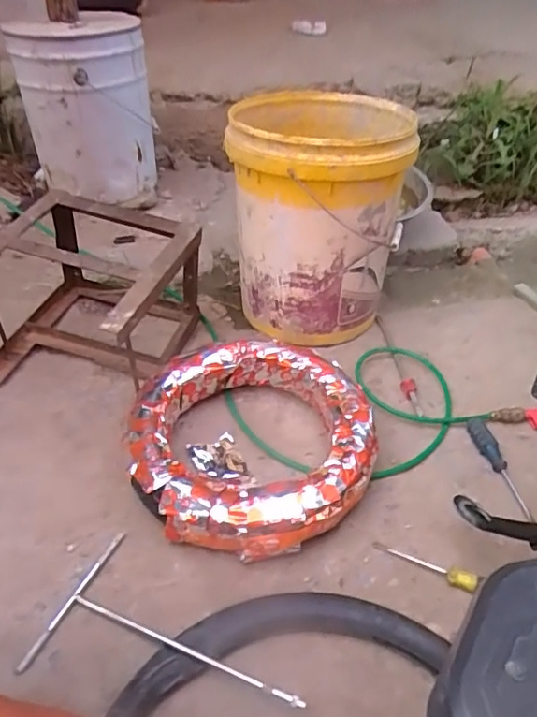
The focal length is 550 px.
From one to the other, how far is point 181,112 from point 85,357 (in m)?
1.033

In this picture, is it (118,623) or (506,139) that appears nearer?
(118,623)

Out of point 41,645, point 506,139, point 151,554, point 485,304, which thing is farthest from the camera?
point 506,139

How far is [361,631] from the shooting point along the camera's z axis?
633 mm

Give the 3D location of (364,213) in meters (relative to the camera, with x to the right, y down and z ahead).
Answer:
(0.152, -0.230, 0.877)

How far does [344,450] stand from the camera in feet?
2.469

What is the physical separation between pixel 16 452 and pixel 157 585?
0.317 meters

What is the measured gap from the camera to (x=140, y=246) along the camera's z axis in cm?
134.8

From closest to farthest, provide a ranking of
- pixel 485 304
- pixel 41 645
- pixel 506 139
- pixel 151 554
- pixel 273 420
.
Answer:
pixel 41 645
pixel 151 554
pixel 273 420
pixel 485 304
pixel 506 139

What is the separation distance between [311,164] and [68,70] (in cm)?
74.5

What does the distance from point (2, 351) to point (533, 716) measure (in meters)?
0.921

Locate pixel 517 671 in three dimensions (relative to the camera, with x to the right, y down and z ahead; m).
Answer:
(0.153, 0.192, 0.339)

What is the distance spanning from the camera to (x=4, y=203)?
133.1cm

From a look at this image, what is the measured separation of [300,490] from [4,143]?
145.1 cm

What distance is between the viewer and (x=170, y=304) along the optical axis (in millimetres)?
1084

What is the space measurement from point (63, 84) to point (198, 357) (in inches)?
31.13

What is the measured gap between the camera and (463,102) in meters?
1.788

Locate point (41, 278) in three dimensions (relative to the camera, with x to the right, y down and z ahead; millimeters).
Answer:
(-476, -168, 1159)

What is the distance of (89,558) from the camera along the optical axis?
2.303 ft

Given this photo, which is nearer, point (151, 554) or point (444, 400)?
point (151, 554)

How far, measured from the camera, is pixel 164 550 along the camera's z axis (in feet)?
2.333

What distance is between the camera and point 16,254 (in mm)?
1195

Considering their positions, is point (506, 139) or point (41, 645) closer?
point (41, 645)
